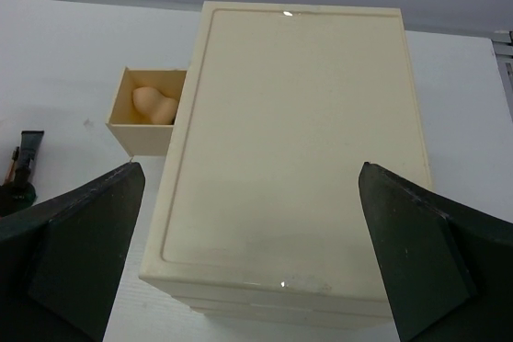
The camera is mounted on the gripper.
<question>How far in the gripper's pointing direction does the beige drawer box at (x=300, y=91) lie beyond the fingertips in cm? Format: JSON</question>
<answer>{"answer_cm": 10.8}</answer>
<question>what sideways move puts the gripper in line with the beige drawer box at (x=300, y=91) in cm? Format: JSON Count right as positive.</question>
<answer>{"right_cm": 3.7}</answer>
